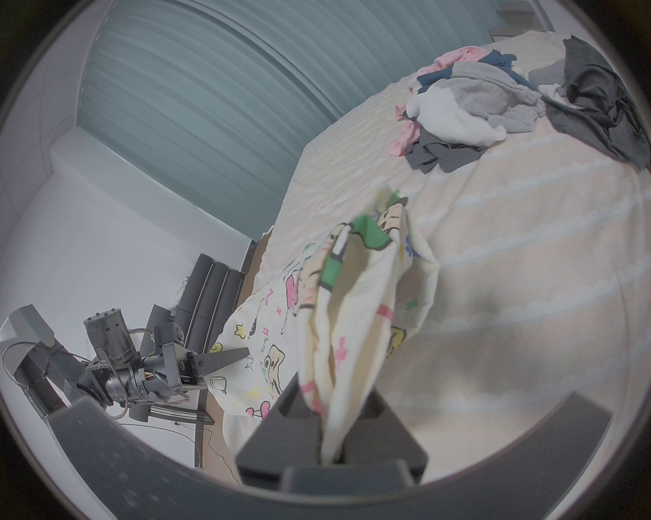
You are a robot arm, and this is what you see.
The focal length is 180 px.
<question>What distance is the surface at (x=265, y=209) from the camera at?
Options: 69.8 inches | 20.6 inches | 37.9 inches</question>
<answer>69.8 inches</answer>
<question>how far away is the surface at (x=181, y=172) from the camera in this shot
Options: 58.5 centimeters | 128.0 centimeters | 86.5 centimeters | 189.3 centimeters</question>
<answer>128.0 centimeters</answer>
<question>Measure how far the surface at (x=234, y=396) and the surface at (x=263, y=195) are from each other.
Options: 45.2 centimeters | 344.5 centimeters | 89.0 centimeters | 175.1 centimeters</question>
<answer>175.1 centimeters</answer>
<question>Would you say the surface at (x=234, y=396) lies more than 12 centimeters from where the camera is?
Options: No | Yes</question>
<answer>Yes</answer>
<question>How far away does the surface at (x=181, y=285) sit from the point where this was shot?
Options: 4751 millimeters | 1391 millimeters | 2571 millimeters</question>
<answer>1391 millimeters</answer>
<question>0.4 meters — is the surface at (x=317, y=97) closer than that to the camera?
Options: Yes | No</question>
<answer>No</answer>
